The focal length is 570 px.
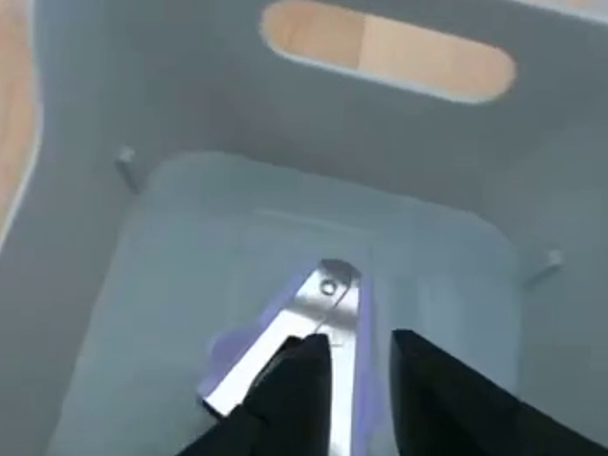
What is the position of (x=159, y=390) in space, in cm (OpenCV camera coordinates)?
(-4.0, 4.5, 15.4)

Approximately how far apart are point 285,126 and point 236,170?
25 mm

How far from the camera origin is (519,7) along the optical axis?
0.112m

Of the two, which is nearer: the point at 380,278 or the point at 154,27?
the point at 154,27

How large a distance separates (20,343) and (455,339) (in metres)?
0.116

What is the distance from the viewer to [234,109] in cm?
15.6

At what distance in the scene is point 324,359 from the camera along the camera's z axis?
0.090 m

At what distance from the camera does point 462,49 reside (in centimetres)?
21.0

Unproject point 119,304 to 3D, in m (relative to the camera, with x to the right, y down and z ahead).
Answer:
(-0.053, 0.022, 0.161)

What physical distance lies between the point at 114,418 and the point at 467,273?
4.36 inches

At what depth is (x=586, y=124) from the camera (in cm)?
13.2

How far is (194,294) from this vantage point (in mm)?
164

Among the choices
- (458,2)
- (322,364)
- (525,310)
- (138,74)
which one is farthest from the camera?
(525,310)

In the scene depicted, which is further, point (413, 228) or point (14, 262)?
point (413, 228)

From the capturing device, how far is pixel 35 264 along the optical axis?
0.123 metres

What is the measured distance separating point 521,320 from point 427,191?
0.048 meters

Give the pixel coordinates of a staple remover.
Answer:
(345, 383)

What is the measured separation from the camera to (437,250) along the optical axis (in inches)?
6.90
